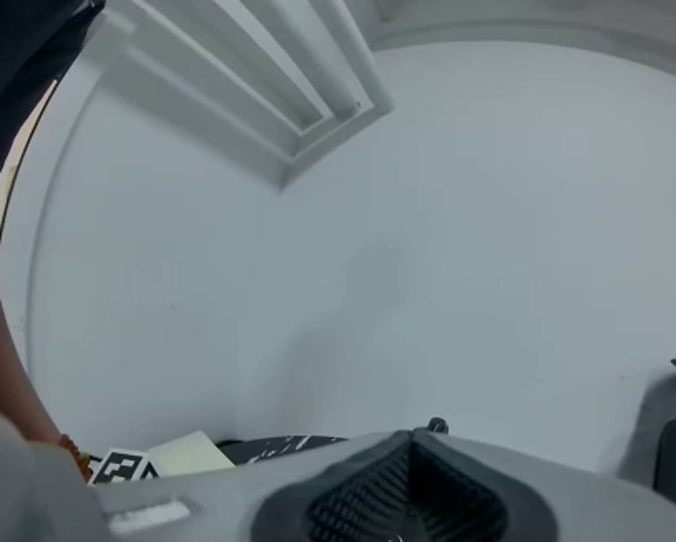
Input: Estimate how far the spot at (304,349) lies from the spot at (386,356) in the physical scene. (Unit: inches)
Output: 15.3 in
Input: Compute the depth of the spot at (304,349) in camera coordinates. (Unit: inches)
Output: 42.9 in
Input: Which is farther out, the spot at (266,203) or the spot at (386,356)?
Output: the spot at (266,203)
Input: Is the spot at (186,310) farther from the camera than the spot at (397,281), or is it the other way around?
Output: the spot at (186,310)
Input: In this picture, how far from the camera is the spot at (524,153)? (Unit: inches)
Output: 29.8 in
Input: Could you estimate how far the spot at (515,87) is from the camera? (Unit: inches)
Output: 32.5 in
Input: The spot at (397,281) from the spot at (515,87), distance? (Unit: inches)
Output: 40.2 in
Input: If you stretched a string from the spot at (186,310) straight to the spot at (266,203), how long would it be? (Unit: inches)
Output: 25.9 in
